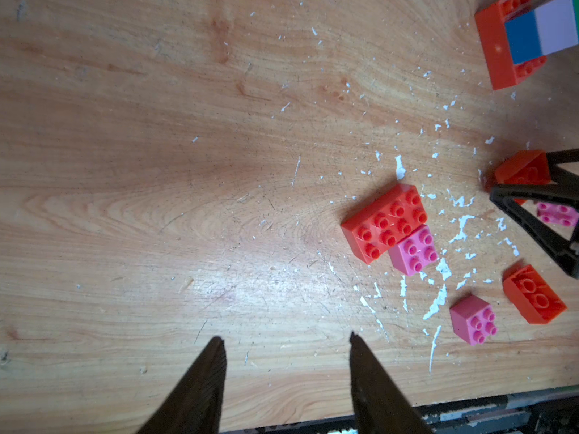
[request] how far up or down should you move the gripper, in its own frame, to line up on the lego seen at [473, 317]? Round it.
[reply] 10 centimetres down
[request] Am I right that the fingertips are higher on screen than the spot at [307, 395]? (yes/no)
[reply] Yes
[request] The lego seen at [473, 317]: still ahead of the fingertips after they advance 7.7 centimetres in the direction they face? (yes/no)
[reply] Yes
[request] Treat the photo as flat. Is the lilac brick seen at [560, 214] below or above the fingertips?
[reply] Above
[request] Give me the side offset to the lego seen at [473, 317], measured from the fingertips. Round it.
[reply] 18 centimetres right
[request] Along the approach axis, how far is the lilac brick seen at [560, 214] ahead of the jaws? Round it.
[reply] 15 centimetres
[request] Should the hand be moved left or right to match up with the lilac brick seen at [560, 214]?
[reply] Right
